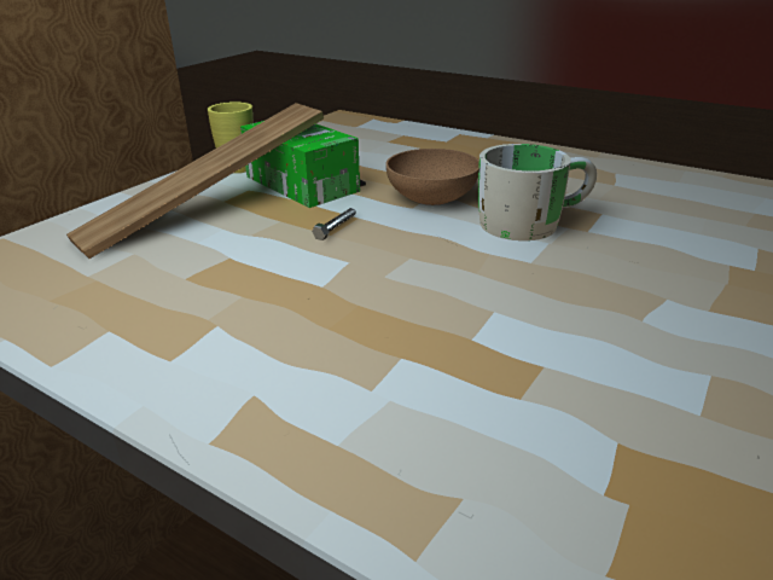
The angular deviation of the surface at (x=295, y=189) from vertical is 0°.
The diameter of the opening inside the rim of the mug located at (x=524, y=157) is 2.6 in.
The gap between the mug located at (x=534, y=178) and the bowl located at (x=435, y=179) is 0.6 in.
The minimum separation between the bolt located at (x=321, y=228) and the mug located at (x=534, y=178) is 4.3 in.
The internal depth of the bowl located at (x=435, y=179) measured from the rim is 1.1 in.
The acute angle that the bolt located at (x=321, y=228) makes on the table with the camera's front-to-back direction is 31°.
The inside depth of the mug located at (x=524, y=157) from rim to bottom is 2.3 in.
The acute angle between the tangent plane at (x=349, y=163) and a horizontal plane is 90°.
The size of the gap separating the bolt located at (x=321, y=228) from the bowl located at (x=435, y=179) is 1.8 in.
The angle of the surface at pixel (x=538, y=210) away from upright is 4°.
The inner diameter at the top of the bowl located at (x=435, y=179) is 3.3 in.
